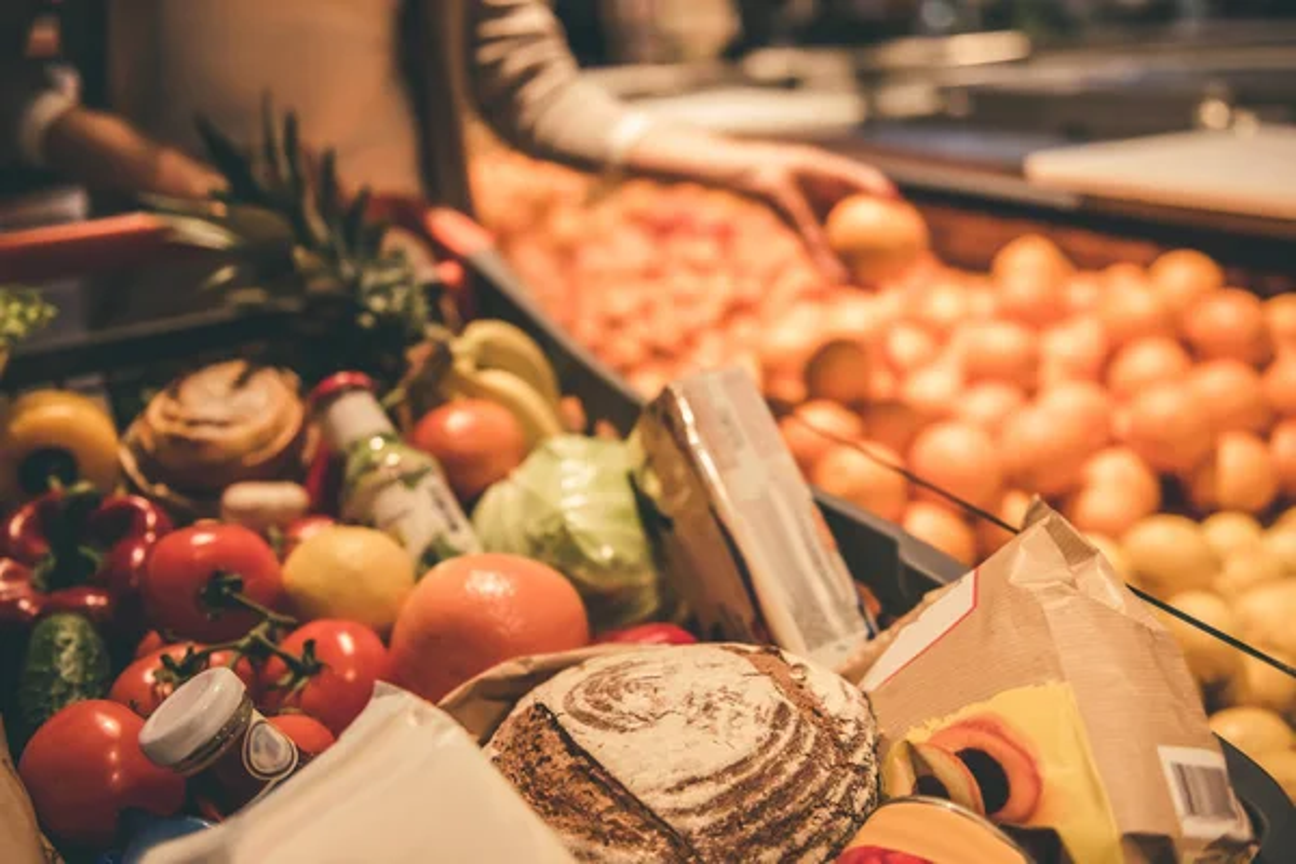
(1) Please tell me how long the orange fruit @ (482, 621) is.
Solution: Approximately 0.10 m.
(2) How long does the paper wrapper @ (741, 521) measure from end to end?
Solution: Maybe 0.18 m.
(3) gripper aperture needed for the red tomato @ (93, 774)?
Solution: Probably around 0.08 m.
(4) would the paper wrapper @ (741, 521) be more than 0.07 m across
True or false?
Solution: true
